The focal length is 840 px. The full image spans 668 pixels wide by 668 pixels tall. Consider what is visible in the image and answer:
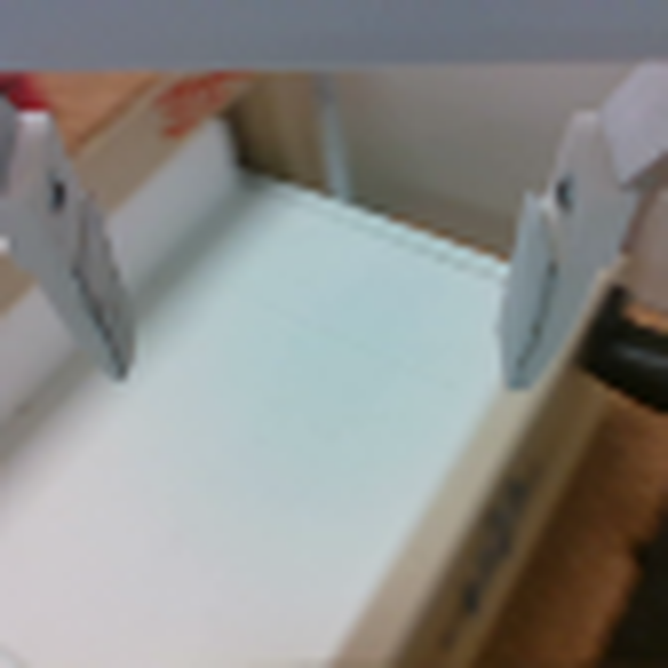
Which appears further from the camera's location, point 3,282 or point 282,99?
point 282,99

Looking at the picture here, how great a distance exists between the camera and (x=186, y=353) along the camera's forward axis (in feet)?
1.422

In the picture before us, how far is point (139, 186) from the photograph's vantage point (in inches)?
16.31

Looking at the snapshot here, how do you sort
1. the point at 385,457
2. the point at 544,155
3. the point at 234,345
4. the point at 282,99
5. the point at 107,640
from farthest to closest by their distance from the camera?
the point at 544,155 > the point at 282,99 > the point at 234,345 > the point at 385,457 > the point at 107,640

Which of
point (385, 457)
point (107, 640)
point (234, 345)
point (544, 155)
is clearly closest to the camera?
point (107, 640)

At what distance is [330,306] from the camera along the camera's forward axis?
17.55 inches

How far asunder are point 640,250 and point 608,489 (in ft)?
0.478

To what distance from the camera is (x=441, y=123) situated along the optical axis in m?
0.568

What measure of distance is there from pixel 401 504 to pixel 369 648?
0.109m

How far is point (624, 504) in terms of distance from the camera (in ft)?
1.547

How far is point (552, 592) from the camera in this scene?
44.5cm

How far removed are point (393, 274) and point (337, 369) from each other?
2.74 inches

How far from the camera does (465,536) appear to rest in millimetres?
295

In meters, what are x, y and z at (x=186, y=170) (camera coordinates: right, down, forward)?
(-0.087, -0.092, 0.468)

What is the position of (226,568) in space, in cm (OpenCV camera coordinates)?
(-4.9, 10.0, 35.9)

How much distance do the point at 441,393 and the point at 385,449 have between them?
4.1 centimetres

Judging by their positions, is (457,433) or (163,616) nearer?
(163,616)

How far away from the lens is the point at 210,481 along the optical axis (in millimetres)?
386

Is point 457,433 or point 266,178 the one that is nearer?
point 457,433

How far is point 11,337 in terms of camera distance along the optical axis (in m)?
0.401

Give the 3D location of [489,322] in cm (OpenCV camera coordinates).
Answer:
(7.6, -0.7, 43.1)

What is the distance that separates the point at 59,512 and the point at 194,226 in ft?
0.604

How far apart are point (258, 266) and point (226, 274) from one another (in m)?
0.018
